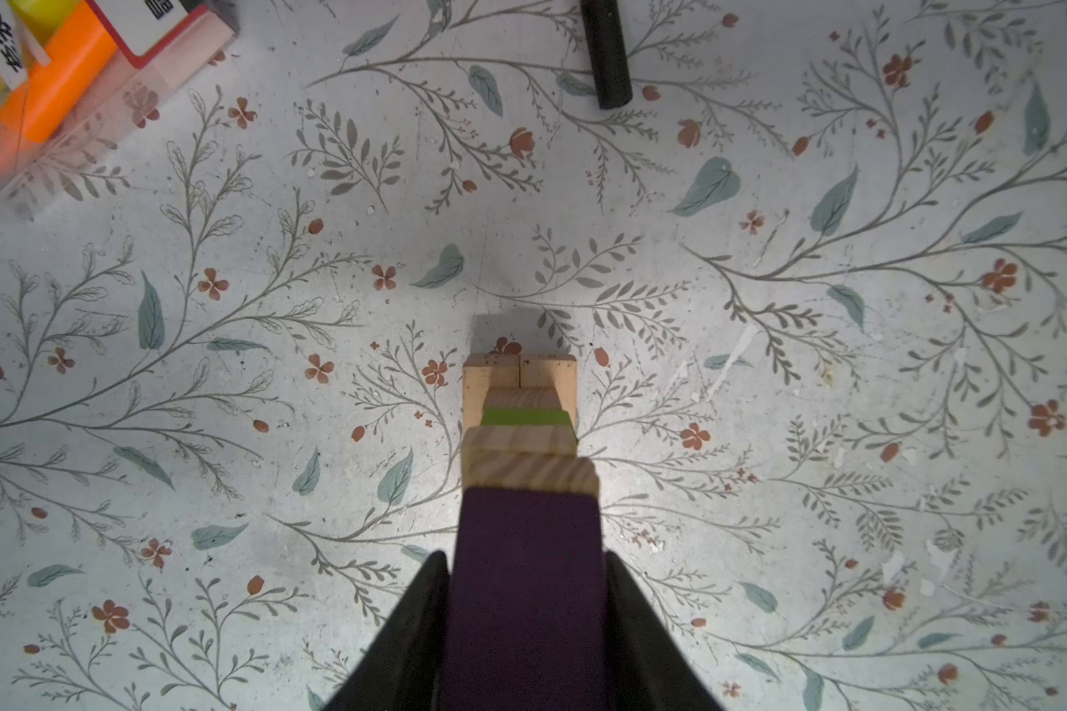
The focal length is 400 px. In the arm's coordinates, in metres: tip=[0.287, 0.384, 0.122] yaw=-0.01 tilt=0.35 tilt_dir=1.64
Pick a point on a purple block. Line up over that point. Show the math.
Purple block: pixel (547, 638)
Spot straight below the gripper: (520, 574)
Gap right in the picture ≈ 0.005 m
Gap up in the picture ≈ 0.008 m (as if seen from straight overhead; perspective puts the point's pixel below the landing spot)
Picture right, in the arm's axes = (cos(yaw), sin(yaw)) = (cos(-0.01), sin(-0.01)) = (1.000, -0.010)
Picture up, in the arm's axes = (-sin(yaw), cos(yaw)) = (0.010, 1.000)
Move = gap right × picture right + gap up × picture up = 0.005 × (1.000, -0.010) + 0.008 × (0.010, 1.000) = (0.005, 0.008) m
Target = tip + move = (0.287, 0.384) + (0.005, 0.008) = (0.292, 0.392) m
Length of the move = √(0.005² + 0.008²) = 0.009 m
Already lined up (within 0.02 m)? 0.009 < 0.02, so yes
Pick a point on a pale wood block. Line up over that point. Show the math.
Pale wood block: pixel (487, 370)
Spot straight below the gripper: (520, 574)
Gap right in the picture ≈ -0.016 m
Gap up in the picture ≈ 0.031 m
Picture right, in the arm's axes = (cos(yaw), sin(yaw)) = (cos(-0.01), sin(-0.01)) = (1.000, -0.010)
Picture up, in the arm's axes = (-sin(yaw), cos(yaw)) = (0.010, 1.000)
Move = gap right × picture right + gap up × picture up = -0.016 × (1.000, -0.010) + 0.031 × (0.010, 1.000) = (-0.016, 0.031) m
Target = tip + move = (0.287, 0.384) + (-0.016, 0.031) = (0.271, 0.415) m
Length of the move = √((-0.016)² + 0.031²) = 0.035 m
Already lined up (within 0.02 m)? 0.035 ≥ 0.02, so no
